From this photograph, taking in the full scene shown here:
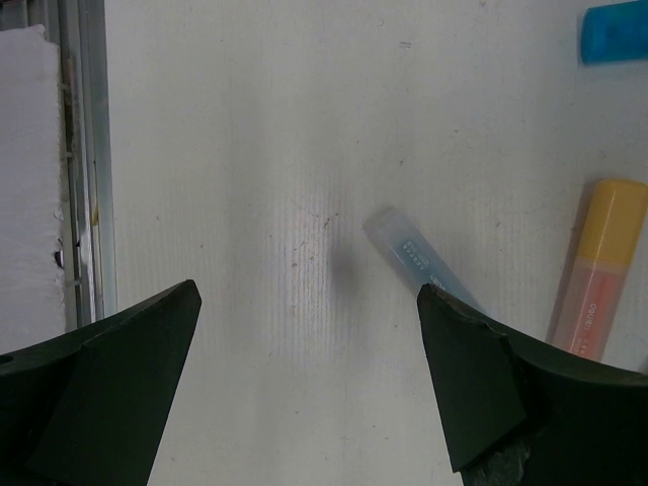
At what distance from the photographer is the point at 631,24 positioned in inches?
7.32

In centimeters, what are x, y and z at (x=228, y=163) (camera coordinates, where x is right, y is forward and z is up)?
(-6.2, 25.5, 5.5)

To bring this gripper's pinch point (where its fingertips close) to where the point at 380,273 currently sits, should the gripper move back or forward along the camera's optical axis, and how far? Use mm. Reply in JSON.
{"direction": "forward", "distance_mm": 87}

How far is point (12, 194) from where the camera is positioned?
11.66 inches

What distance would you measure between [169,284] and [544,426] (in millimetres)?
250

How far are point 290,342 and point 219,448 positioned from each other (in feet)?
0.31

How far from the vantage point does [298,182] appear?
9.65 inches

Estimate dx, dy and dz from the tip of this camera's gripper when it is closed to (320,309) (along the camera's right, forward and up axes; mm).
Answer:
(4, 98, -21)

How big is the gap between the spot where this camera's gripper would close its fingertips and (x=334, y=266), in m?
0.10

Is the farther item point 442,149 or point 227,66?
point 227,66

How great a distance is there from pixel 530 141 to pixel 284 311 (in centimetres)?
17.3

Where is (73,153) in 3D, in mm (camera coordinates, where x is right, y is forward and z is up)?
(-188, 293, 72)

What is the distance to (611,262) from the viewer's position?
19.3 centimetres

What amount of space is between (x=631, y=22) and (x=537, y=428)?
21.1cm

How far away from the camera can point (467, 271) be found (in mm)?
225

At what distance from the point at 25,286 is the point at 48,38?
0.18 meters

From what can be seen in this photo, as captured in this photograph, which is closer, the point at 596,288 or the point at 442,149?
the point at 596,288

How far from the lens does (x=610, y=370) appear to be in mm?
74

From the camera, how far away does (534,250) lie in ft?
0.71

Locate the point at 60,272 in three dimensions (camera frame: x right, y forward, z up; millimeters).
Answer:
(-195, 290, -18)

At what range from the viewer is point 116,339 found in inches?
3.66

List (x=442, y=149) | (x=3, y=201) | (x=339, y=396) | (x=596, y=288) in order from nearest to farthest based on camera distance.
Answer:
(x=596, y=288), (x=442, y=149), (x=339, y=396), (x=3, y=201)

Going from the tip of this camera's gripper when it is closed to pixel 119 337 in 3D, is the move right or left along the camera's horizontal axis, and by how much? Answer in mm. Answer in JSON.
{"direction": "left", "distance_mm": 43}

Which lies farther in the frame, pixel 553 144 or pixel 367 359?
pixel 367 359

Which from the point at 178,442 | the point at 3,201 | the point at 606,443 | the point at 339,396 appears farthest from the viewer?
the point at 3,201

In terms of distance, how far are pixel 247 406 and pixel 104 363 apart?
19.3 centimetres

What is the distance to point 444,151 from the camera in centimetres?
22.3
